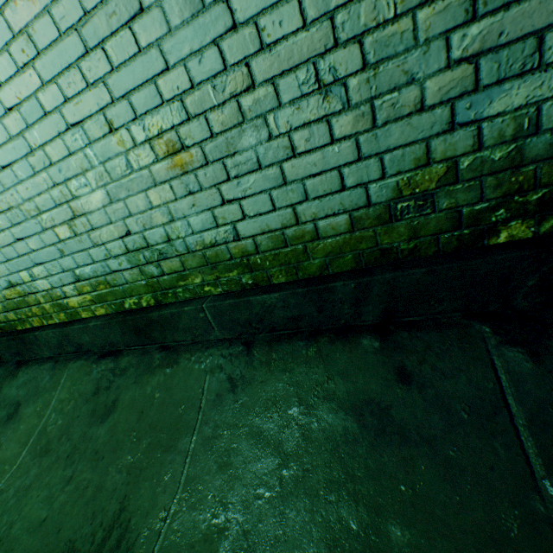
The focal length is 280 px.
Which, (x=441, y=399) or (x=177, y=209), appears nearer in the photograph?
(x=441, y=399)

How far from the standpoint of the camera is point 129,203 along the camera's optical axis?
1.46 m

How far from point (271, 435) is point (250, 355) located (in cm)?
38

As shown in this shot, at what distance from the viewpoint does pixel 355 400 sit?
1102 millimetres

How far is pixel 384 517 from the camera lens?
0.86m

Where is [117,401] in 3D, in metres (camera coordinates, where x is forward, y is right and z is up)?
(1.63, -0.94, -0.74)

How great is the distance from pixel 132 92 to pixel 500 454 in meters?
1.88

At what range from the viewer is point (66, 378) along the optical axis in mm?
1935

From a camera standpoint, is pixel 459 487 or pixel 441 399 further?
pixel 441 399

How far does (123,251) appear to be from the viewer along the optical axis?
5.35 ft

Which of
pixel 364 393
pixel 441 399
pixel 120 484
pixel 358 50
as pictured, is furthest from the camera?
pixel 120 484

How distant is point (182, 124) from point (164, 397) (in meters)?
1.36

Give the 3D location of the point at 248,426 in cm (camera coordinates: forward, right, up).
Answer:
(122, -12, -66)

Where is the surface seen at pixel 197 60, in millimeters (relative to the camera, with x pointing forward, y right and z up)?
(1055, -302, 822)

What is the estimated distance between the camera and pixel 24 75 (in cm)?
126

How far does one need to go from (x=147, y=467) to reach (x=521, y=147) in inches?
78.1

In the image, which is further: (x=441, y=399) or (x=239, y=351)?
(x=239, y=351)

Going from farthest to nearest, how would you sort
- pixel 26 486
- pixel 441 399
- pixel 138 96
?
1. pixel 26 486
2. pixel 138 96
3. pixel 441 399

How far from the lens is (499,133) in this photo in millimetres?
924

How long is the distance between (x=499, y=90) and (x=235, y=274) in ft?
4.12

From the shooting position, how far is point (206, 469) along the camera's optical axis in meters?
1.18

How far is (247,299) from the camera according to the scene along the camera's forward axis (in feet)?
4.65

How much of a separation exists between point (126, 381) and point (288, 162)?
61.4 inches
